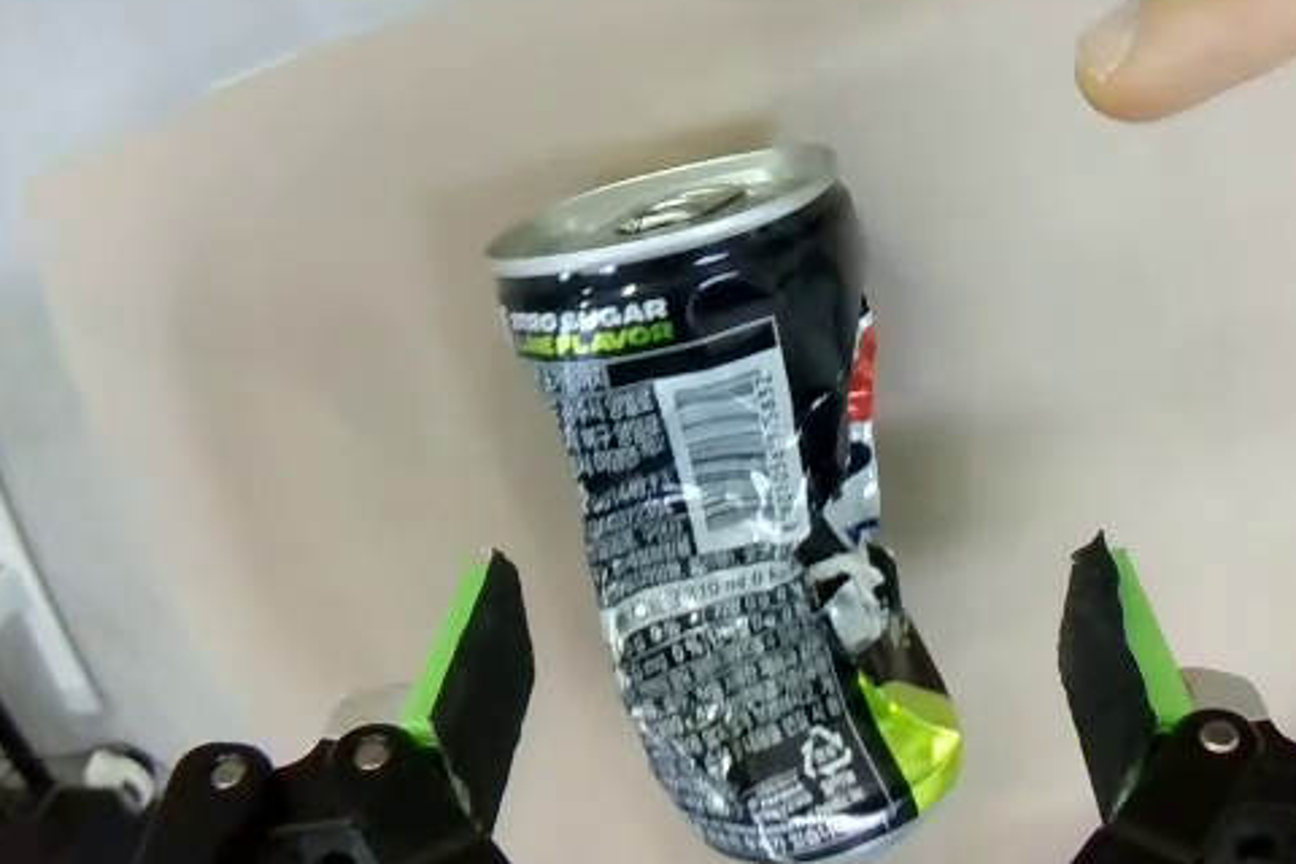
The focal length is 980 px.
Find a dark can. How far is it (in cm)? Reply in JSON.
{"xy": [684, 306], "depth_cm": 11.6}
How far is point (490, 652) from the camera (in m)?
0.123
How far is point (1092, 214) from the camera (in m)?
0.165
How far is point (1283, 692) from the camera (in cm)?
19.9
